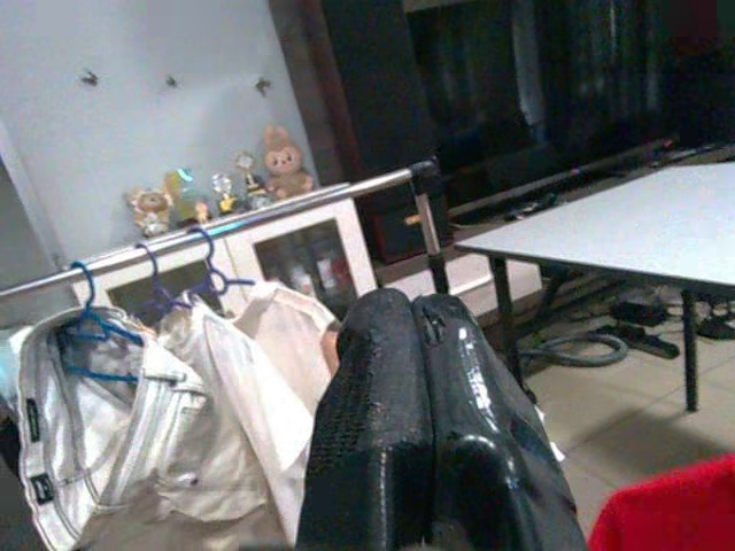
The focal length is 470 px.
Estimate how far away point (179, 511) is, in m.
0.596
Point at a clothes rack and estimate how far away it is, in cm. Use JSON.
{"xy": [425, 171], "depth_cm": 81.6}
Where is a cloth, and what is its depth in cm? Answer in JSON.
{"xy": [628, 525], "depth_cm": 22.2}
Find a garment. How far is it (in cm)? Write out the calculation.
Location: (284, 320)
Edges: (271, 360), (329, 310)
Size in the image = sqrt((329 - 271)**2 + (360 - 310)**2) = 77 px
Real size ~ 10.9 cm
Distance from the camera = focal length * real size / size in the image = 470 * 10.9 / 77 = 66.5 cm
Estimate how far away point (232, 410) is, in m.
0.631
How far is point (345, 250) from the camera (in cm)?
132.9
